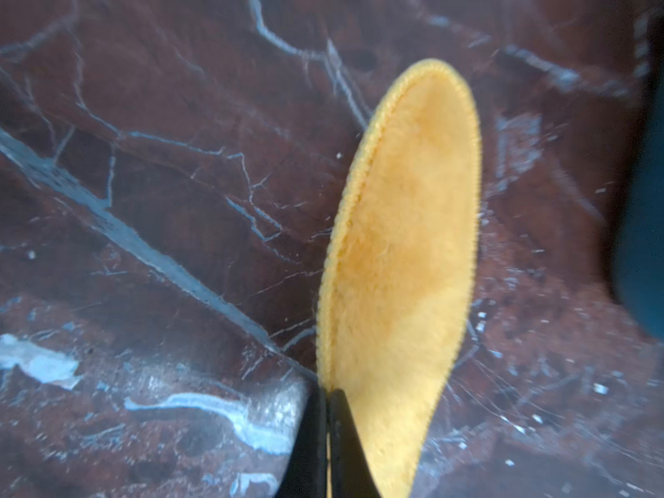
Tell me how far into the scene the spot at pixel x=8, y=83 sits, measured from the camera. approximately 9.3 centimetres
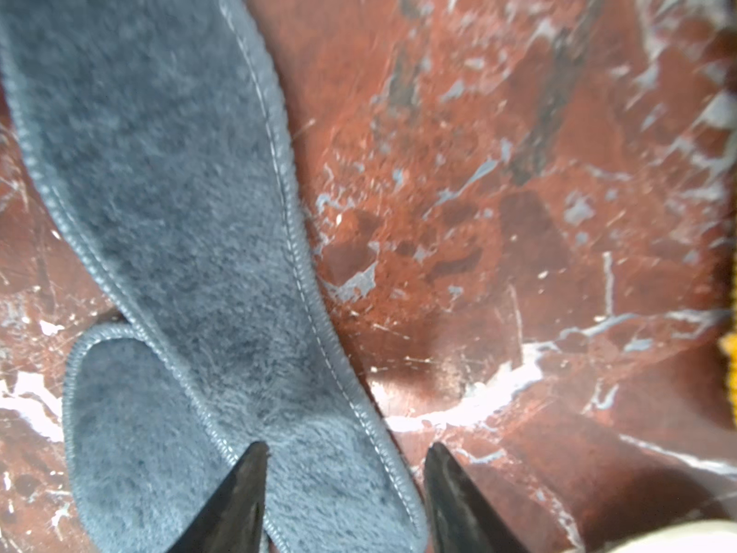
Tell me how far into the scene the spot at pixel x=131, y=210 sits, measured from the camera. approximately 9.6 centimetres
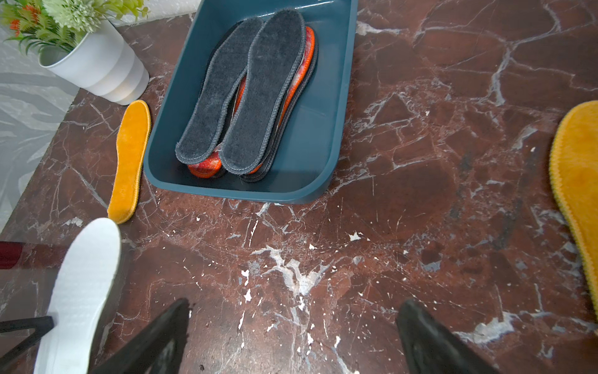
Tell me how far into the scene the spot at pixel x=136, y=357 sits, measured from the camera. approximately 6.4 centimetres
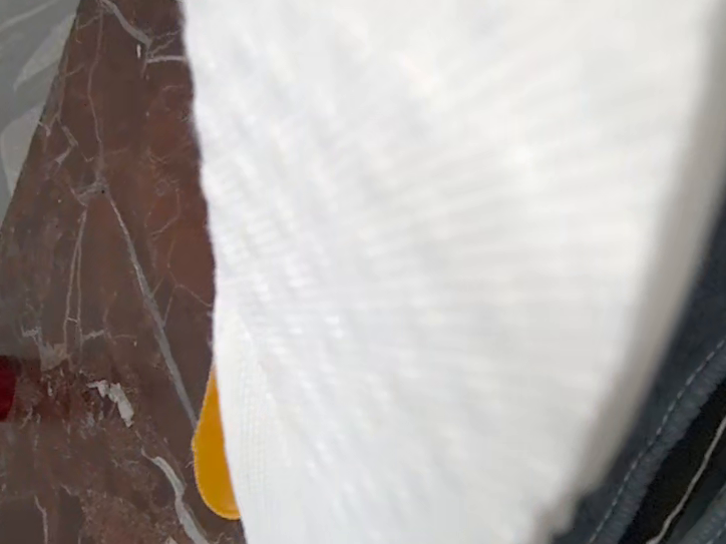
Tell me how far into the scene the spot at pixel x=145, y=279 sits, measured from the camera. approximately 42.9 centimetres
